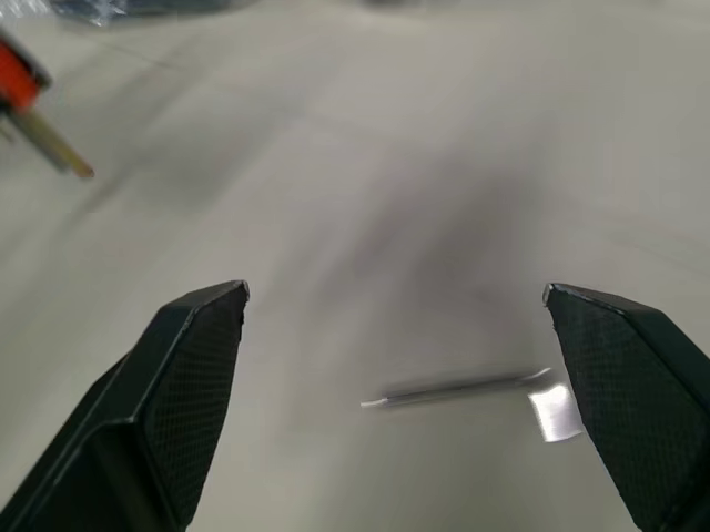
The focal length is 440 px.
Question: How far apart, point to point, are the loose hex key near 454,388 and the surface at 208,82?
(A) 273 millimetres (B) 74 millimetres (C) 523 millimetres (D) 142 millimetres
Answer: A

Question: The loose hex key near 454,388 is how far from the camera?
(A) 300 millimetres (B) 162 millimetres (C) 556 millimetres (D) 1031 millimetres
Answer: B

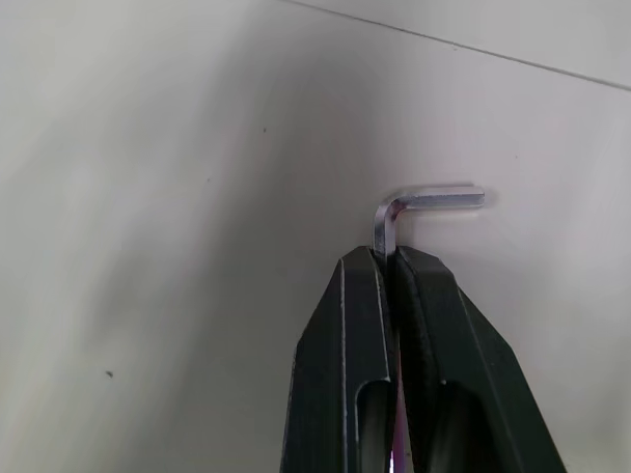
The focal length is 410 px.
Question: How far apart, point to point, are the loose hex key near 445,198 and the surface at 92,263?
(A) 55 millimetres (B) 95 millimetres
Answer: B

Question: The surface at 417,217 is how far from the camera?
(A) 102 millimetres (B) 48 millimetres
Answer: A

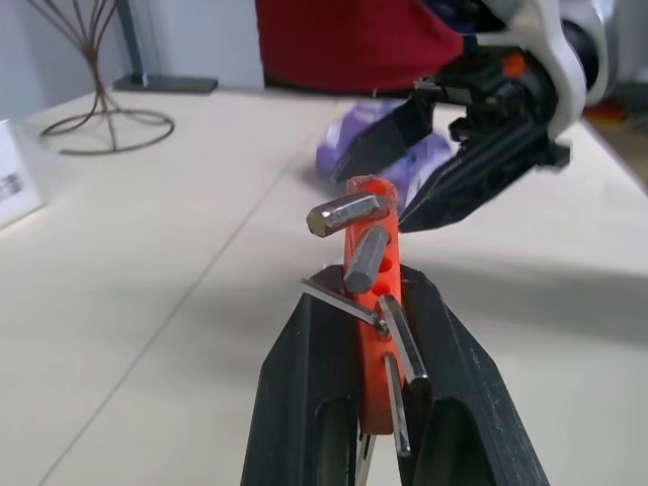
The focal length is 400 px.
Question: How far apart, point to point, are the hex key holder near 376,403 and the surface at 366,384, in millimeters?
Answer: 4 millimetres

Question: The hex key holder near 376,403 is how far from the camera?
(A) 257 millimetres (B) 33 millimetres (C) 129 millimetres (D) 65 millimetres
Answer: D

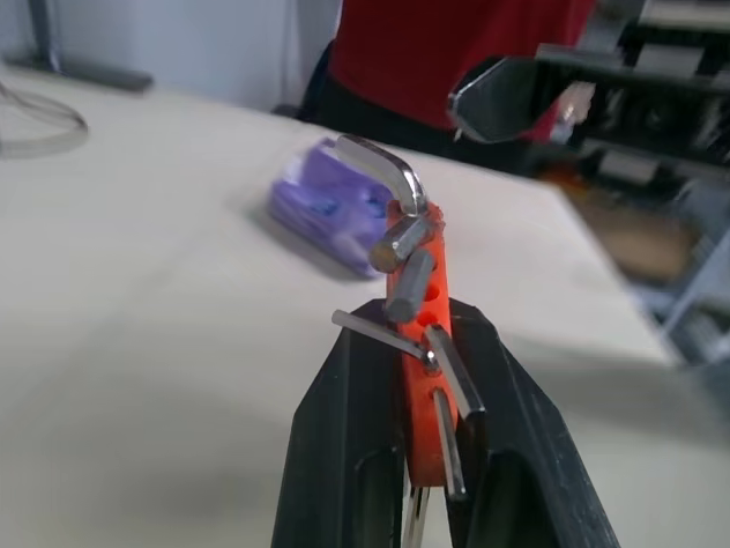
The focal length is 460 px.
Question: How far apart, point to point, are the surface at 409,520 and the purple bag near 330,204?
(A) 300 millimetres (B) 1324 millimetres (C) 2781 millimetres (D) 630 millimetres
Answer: A

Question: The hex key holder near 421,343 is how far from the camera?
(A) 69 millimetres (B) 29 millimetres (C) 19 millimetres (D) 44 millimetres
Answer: A

